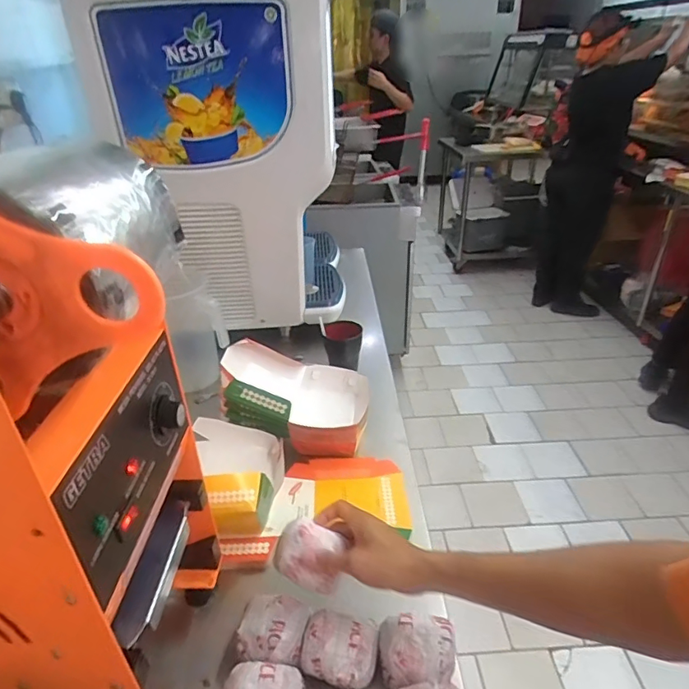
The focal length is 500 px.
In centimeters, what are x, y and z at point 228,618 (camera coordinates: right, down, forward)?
(-14.2, 33.8, 62.1)

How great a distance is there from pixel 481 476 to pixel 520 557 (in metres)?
1.585

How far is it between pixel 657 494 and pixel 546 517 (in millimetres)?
473

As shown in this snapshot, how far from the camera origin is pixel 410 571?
1.614 ft

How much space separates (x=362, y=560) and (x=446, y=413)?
1855 mm

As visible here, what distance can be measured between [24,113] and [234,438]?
2.483 feet

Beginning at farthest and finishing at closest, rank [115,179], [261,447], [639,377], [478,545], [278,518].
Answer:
[639,377] > [478,545] > [261,447] > [278,518] > [115,179]

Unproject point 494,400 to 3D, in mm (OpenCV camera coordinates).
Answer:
(709, 266, 2381)

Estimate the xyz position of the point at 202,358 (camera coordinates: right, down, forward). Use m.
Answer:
(-0.312, 0.030, 1.109)

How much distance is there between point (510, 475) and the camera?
197.1 centimetres

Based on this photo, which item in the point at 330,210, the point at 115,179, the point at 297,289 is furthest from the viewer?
the point at 330,210

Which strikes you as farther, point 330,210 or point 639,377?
point 639,377

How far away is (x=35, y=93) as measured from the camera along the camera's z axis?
1184mm

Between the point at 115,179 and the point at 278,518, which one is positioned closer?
the point at 115,179

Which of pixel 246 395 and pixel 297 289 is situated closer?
pixel 246 395

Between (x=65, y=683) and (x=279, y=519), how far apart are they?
342mm

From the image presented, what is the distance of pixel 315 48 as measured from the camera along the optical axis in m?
0.860

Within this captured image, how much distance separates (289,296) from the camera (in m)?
1.123

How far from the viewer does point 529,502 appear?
1.866m

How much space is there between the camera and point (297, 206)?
3.376 ft

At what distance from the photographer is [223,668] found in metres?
0.575

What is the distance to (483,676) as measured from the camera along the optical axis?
4.354ft

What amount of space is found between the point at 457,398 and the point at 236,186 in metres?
1.731
